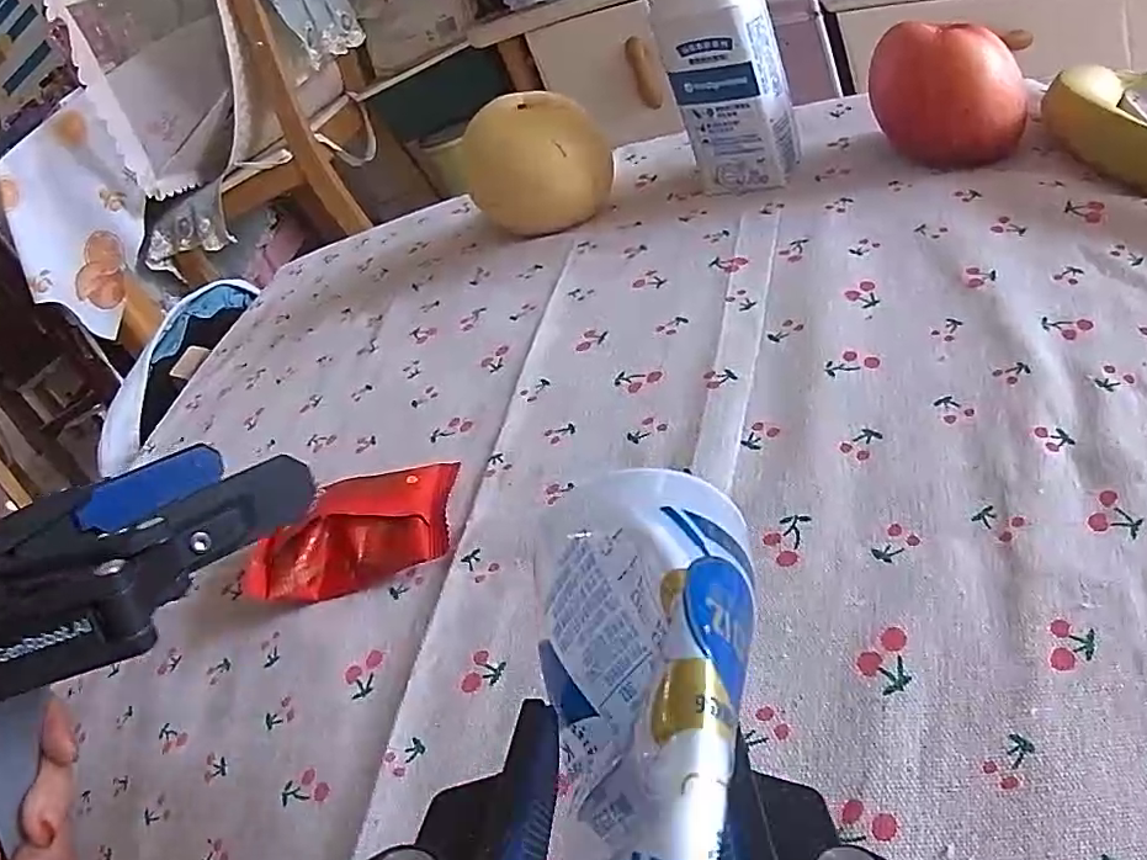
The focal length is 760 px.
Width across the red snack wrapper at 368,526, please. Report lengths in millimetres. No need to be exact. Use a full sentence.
Side to side, the width of the red snack wrapper at 368,526 is about 38 mm.
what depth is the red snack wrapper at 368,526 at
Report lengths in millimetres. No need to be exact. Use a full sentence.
The distance from the camera to the red snack wrapper at 368,526 is 246 mm.
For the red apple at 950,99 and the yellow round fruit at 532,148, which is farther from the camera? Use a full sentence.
Of the red apple at 950,99 and the yellow round fruit at 532,148, the one farther from the camera is the yellow round fruit.
